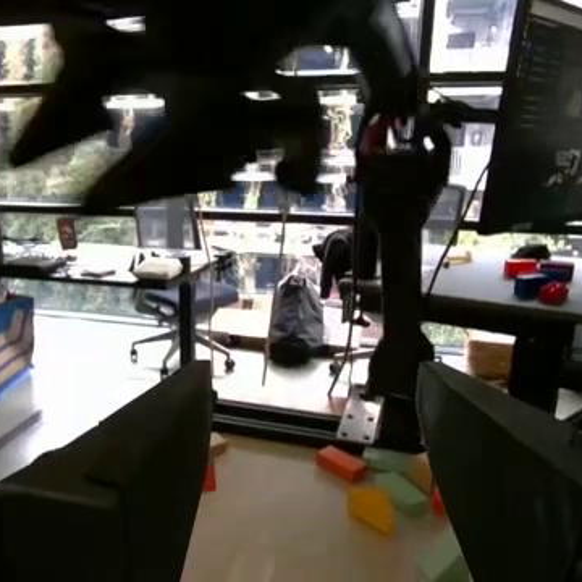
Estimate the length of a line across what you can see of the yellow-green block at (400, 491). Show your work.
True span ~ 6.3 cm
Edge pixels: (382, 473), (422, 513)
Span in pixels = sqrt((422 - 382)**2 + (513 - 473)**2) = 57 px
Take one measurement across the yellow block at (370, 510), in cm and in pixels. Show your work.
True span ~ 5.0 cm
Edge pixels: (350, 510), (393, 510)
Span in pixels = 393 - 350 = 43 px
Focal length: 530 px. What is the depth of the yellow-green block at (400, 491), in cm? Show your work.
Distance = focal length * true span / span in pixels = 530 * 6.3 / 57 = 58.6 cm
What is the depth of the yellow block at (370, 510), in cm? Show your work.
Distance = focal length * true span / span in pixels = 530 * 5.0 / 43 = 61.6 cm
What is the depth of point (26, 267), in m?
2.277
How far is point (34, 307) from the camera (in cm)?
327.9
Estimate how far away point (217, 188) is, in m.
0.245
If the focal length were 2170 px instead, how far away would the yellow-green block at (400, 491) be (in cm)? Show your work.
Distance = focal length * true span / span in pixels = 2170 * 6.3 / 57 = 239.8 cm
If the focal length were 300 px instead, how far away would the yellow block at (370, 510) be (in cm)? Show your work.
Distance = focal length * true span / span in pixels = 300 * 5.0 / 43 = 34.9 cm
